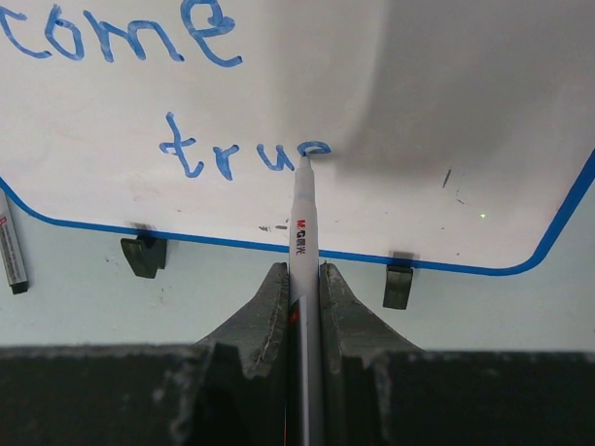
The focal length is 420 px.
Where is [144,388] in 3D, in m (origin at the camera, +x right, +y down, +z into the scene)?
(-0.012, 0.013, 0.033)

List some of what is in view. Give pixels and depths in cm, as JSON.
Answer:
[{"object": "white marker", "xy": [303, 218], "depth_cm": 14.6}]

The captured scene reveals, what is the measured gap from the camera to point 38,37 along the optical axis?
0.162 m

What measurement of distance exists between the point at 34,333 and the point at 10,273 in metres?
0.046

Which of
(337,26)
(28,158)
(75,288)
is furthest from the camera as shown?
(75,288)

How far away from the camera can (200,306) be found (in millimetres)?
271

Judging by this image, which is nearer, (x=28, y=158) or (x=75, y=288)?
(x=28, y=158)

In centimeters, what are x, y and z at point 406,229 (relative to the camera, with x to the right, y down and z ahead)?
(5.4, 0.3, 20.5)

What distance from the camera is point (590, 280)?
0.222 metres

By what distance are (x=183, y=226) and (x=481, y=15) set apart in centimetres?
18.3

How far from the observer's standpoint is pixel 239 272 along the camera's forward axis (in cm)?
26.5

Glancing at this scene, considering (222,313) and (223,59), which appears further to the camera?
(222,313)

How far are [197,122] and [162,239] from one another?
0.110 metres

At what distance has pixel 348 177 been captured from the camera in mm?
186

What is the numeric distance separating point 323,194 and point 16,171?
17.2 cm

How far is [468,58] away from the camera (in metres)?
0.134

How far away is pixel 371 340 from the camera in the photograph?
8.0 cm

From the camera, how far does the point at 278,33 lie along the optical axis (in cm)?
14.1
